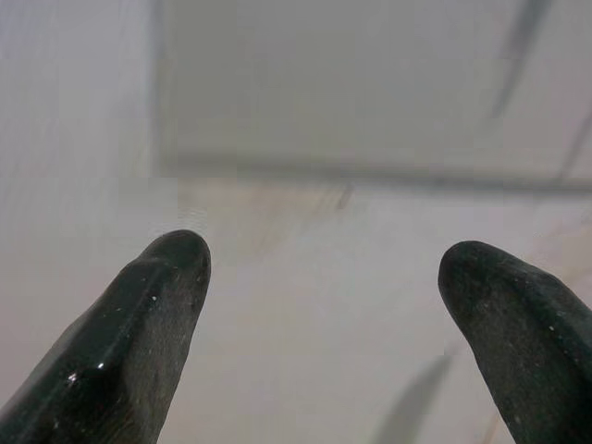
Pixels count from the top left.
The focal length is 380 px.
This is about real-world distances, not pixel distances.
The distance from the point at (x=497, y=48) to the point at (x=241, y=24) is 12.0 cm.
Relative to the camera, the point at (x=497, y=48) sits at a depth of 17.9 cm.
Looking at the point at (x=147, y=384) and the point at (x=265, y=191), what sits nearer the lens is the point at (x=147, y=384).
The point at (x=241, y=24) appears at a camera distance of 15.5 cm.
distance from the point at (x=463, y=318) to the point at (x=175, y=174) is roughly 14.0 cm
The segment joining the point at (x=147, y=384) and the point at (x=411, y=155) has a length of 16.9 cm.
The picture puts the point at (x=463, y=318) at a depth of 9.1 cm.
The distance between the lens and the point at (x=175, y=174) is 17.9 cm.
